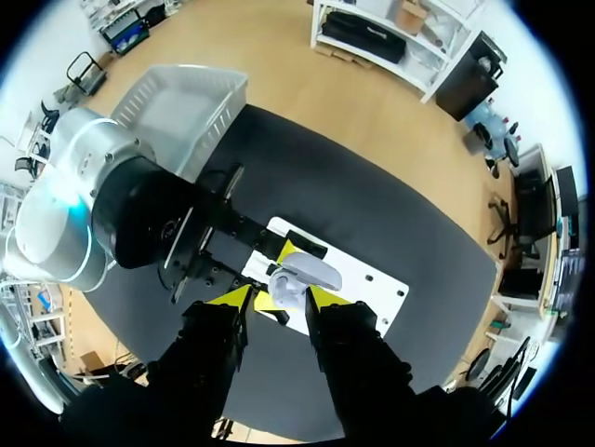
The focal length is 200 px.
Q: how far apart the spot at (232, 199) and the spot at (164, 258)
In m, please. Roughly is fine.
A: Approximately 0.22 metres.
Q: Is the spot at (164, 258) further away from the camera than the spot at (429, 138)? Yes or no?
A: No.
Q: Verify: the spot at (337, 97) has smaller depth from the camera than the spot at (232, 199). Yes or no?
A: No.
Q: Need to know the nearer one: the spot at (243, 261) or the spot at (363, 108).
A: The spot at (243, 261).
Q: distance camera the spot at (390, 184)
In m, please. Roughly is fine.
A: Approximately 0.35 metres.
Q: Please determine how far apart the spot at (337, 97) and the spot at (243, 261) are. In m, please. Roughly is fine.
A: Approximately 1.39 metres.
